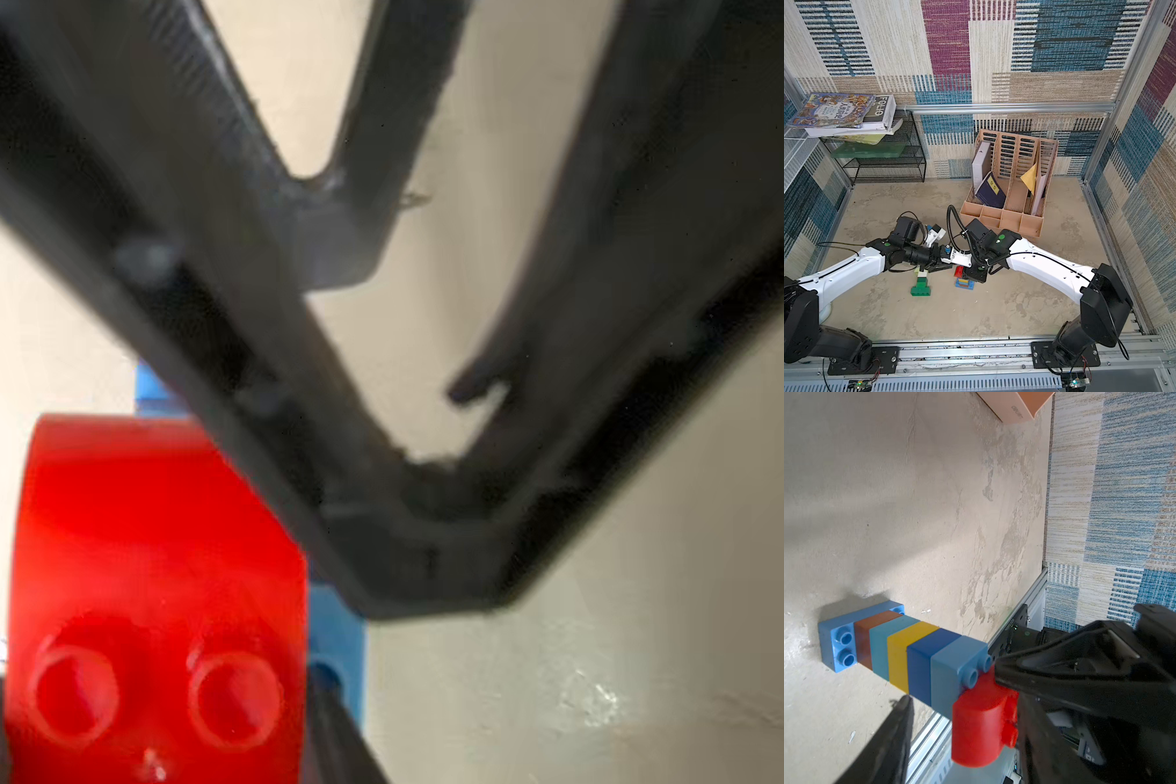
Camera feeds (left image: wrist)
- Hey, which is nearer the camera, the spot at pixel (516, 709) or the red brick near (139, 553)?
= red brick near (139, 553)
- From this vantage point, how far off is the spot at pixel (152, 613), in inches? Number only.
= 3.0
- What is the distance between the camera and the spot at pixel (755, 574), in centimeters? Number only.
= 26.5
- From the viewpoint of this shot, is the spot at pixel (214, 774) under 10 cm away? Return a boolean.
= true
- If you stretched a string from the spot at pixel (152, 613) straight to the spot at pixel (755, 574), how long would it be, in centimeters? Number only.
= 22.3
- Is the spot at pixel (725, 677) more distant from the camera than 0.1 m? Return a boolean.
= true
